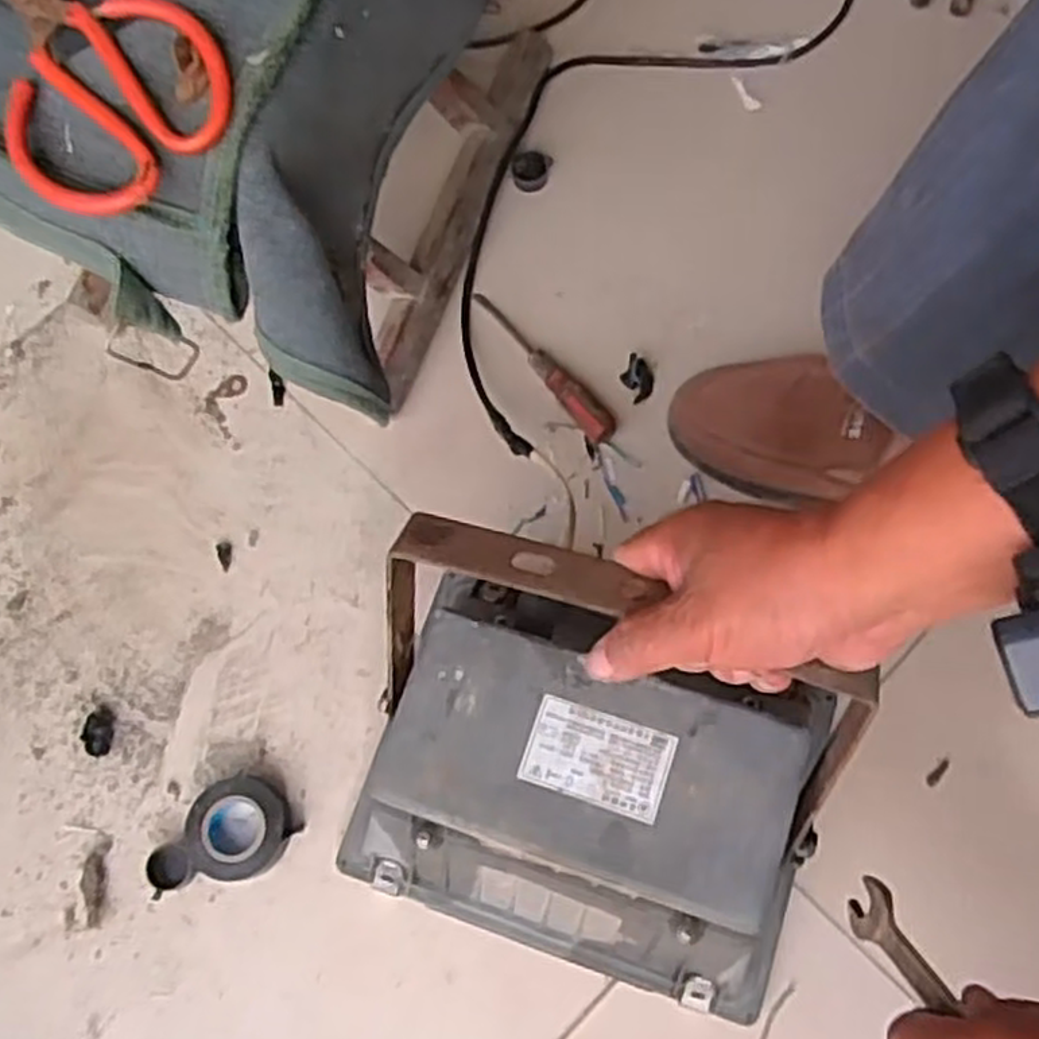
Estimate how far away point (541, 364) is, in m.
0.662
